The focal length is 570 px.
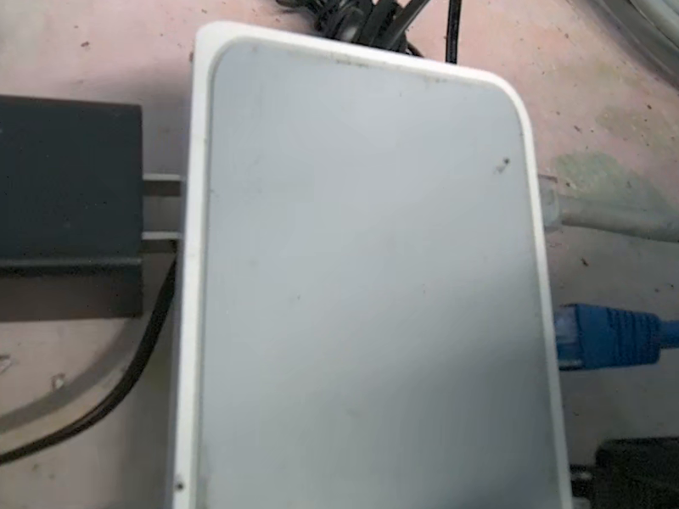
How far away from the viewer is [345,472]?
0.089m

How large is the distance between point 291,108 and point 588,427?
0.103 m

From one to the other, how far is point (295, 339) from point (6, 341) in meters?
0.061

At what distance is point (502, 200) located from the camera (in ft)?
0.371

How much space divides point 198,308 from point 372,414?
1.26 inches

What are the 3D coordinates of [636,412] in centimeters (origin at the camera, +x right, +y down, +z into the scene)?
(7.7, 3.8, 14.7)

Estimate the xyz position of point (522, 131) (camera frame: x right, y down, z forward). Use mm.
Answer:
(39, -24, 119)

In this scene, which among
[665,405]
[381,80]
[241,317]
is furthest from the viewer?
[665,405]

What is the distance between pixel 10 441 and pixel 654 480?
0.123 meters

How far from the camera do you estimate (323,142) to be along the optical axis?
103 mm

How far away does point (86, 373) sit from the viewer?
0.373ft

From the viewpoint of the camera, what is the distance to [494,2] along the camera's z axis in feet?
0.659

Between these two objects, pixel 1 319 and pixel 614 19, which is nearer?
pixel 1 319

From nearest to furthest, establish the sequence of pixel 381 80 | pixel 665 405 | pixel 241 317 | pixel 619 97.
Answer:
pixel 241 317 → pixel 381 80 → pixel 665 405 → pixel 619 97

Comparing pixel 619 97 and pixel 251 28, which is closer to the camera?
pixel 251 28

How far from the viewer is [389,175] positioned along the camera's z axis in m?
0.106

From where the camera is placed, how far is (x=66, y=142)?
10.5 cm

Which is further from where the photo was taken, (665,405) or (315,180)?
(665,405)

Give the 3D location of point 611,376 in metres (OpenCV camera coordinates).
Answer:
(0.072, 0.030, 0.149)

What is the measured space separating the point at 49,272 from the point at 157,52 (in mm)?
75

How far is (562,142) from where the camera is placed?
181 millimetres

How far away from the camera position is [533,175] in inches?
4.62
